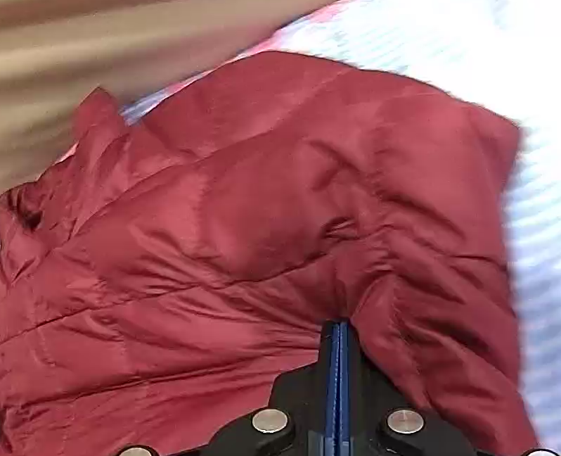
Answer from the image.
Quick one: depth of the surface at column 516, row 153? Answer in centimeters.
Estimated at 11.1 centimeters.
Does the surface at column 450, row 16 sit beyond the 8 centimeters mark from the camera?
Yes
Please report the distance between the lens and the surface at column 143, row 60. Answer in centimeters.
It's about 26.4 centimeters away.
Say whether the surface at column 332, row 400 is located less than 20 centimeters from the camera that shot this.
Yes
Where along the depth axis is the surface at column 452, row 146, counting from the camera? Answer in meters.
Roughly 0.106 meters from the viewpoint.
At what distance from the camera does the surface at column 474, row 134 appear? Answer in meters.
Depth: 0.107 meters.
